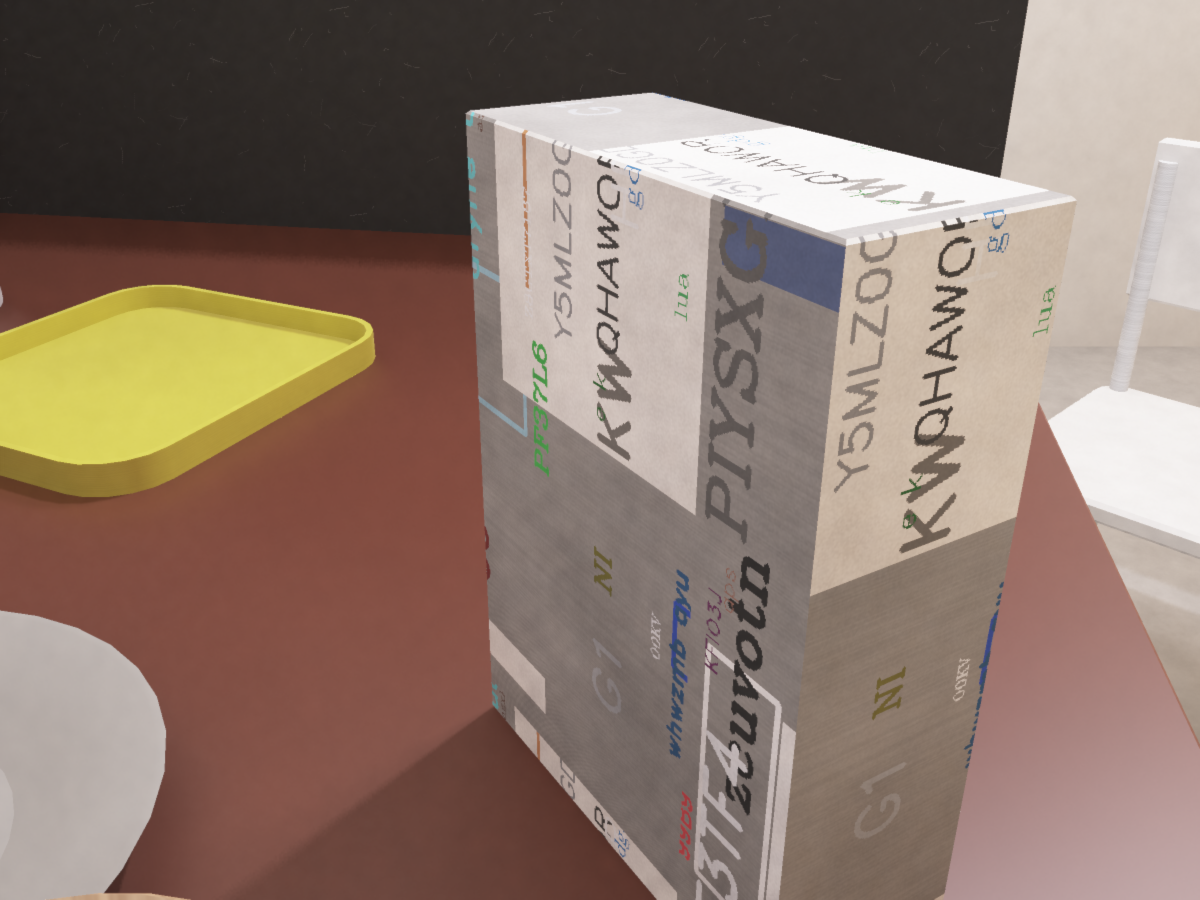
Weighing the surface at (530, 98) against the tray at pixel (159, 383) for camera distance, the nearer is the tray at pixel (159, 383).
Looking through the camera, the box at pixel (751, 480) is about twenty-three centimetres away.
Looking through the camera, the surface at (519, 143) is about twenty-eight centimetres away.
